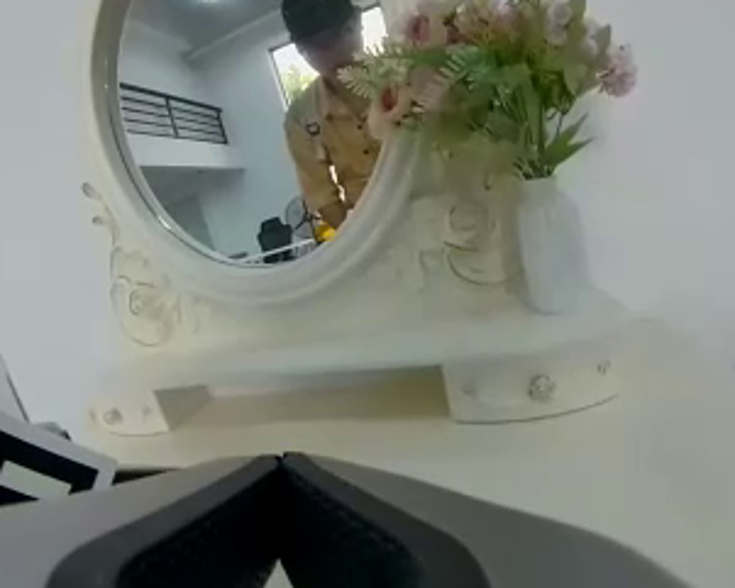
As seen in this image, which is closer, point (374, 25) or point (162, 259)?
point (374, 25)

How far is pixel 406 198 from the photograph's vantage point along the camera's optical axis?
423 millimetres

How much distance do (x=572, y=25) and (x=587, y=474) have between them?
360 millimetres

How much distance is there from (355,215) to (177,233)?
0.946 ft

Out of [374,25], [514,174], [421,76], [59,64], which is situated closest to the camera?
[421,76]

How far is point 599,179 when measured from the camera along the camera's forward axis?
0.383 m

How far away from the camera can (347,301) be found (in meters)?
0.475

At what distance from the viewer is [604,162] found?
376 mm

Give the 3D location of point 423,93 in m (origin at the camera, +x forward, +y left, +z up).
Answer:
(0.286, -0.052, 0.164)

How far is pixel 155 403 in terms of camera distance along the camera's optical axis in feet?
1.474

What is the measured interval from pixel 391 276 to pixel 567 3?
0.331 meters

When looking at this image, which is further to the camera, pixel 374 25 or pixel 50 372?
pixel 50 372

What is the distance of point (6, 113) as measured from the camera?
0.489 metres

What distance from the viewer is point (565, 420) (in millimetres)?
336

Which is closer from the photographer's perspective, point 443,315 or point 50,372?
point 443,315

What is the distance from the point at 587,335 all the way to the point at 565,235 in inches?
3.53

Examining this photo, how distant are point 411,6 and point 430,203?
0.229m

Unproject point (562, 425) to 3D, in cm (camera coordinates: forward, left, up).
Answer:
(33.1, -18.5, -12.1)

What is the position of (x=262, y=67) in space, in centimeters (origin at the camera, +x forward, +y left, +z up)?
(42.8, 12.9, 30.6)

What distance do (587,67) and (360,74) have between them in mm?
208

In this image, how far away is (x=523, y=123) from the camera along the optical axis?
0.299m

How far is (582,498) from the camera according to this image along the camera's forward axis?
0.816 ft

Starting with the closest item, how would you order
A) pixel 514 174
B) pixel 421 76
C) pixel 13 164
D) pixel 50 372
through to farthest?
pixel 421 76
pixel 514 174
pixel 13 164
pixel 50 372
